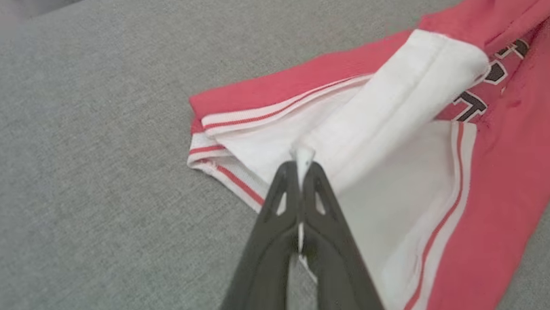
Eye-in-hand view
<question>Where along the depth axis is the surface at (313, 100), counting from the camera? Report lengths in millimetres. Number only.</question>
<answer>199</answer>
<question>Let me check the distance from the surface at (280, 136) to the surface at (269, 75). Report lengths in millimetres. Number only.</question>
<answer>53</answer>
<question>is the surface at (498, 199) more distant from the lens than the surface at (100, 258)
(Y/N)</question>
<answer>Y</answer>
<question>Determine the distance from the surface at (47, 5) to the surface at (498, 199). Report lengths in millimetres. Number only.</question>
<answer>539</answer>
<question>Determine whether the surface at (280, 136) or the surface at (47, 5) is closer to the camera.</question>
<answer>surface at (280, 136)</answer>
